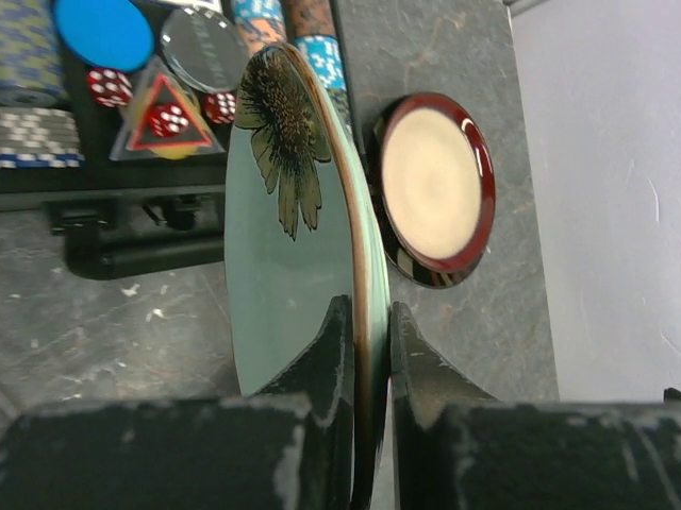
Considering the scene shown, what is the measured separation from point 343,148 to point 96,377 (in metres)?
0.279

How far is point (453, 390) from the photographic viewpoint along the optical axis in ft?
0.256

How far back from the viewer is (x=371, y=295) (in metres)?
0.113

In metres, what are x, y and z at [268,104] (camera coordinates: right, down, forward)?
(-0.026, -0.057, 0.176)

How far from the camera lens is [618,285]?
2.184 feet

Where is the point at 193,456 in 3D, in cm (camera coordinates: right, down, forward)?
(-1.0, 1.4, 3.3)

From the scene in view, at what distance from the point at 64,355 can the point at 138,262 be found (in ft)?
0.245

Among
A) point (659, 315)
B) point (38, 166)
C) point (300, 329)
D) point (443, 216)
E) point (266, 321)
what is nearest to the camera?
point (300, 329)

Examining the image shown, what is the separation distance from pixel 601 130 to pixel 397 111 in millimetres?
388

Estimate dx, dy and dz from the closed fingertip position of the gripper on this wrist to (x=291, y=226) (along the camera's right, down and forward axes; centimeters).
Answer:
(-3.3, -3.1, 4.4)

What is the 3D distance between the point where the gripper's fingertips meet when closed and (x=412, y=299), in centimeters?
38.3

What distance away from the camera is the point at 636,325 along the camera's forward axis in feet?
2.136

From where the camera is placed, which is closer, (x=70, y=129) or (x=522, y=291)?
(x=70, y=129)

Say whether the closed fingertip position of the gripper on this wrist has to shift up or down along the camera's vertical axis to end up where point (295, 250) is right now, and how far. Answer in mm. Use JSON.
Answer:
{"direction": "up", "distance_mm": 21}

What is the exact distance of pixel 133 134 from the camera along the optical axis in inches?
11.74

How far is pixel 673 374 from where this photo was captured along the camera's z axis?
0.621m

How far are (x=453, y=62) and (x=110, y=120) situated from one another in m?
0.461

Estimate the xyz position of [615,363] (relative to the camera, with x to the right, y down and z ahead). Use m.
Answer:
(0.434, 0.172, 0.682)

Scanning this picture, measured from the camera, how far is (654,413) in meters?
0.032

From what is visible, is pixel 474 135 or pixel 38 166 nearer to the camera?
pixel 38 166

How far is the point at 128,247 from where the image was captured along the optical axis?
32.2cm

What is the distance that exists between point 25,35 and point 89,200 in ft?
0.290

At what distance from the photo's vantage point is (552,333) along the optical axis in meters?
0.748

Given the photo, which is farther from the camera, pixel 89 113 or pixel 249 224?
pixel 89 113

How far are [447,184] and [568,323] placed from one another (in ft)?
1.243

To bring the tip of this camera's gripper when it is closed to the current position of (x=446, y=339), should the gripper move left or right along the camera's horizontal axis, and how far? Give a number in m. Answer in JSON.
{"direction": "right", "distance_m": 0.117}

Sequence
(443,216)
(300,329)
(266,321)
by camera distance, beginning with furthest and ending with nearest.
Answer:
(443,216) > (266,321) > (300,329)
